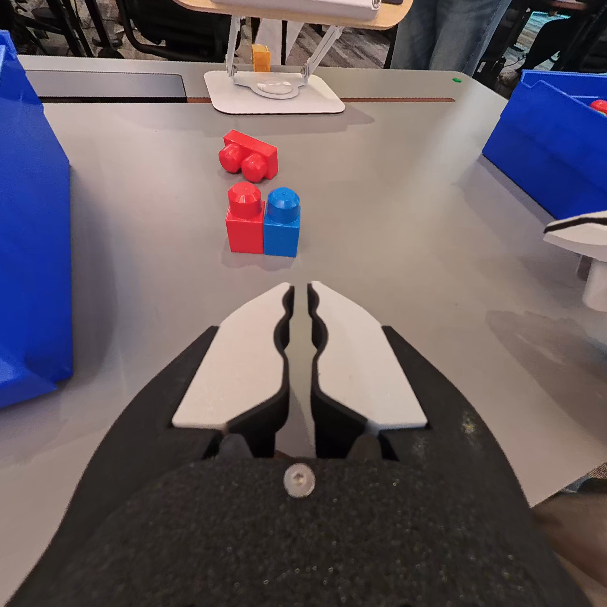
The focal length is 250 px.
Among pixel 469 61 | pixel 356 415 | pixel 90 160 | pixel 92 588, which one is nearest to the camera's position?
pixel 92 588

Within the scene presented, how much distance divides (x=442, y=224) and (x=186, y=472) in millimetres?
345

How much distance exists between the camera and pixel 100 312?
0.651 ft

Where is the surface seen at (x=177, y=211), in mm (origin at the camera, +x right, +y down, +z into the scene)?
(-132, -97, 268)

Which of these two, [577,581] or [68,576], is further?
[577,581]

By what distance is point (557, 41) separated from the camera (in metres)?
2.504

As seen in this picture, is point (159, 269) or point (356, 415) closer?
point (356, 415)

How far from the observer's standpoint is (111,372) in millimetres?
176

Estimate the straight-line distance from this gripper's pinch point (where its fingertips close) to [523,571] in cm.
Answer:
12.1

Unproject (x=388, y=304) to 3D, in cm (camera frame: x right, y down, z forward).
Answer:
(7.8, 0.1, 23.5)

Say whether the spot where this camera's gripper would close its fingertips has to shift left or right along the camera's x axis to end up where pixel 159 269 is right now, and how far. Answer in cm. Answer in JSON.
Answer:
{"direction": "left", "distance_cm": 12.7}

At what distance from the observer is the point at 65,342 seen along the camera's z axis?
17.1cm

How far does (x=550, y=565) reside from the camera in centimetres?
4.2

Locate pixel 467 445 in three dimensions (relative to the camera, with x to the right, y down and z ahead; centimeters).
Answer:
(3.8, 3.3, 5.8)

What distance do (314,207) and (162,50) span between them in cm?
180.1

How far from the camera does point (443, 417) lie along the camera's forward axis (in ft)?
0.211

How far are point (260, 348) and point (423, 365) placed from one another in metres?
0.052

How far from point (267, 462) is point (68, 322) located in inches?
8.22

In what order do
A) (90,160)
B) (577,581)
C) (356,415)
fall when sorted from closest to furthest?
(356,415)
(577,581)
(90,160)

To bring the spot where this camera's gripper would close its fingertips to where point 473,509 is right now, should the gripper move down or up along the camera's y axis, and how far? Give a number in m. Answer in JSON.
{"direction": "down", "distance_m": 0.046}

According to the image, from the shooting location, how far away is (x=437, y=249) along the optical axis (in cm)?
28.3

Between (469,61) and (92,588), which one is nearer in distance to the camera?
(92,588)

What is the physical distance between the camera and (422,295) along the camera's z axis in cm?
24.5

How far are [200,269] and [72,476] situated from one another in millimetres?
160

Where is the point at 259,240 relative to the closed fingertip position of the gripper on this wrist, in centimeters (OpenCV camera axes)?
(-4.0, -4.8, 9.2)

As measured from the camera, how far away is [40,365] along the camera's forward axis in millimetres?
138

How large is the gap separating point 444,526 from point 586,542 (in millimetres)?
269
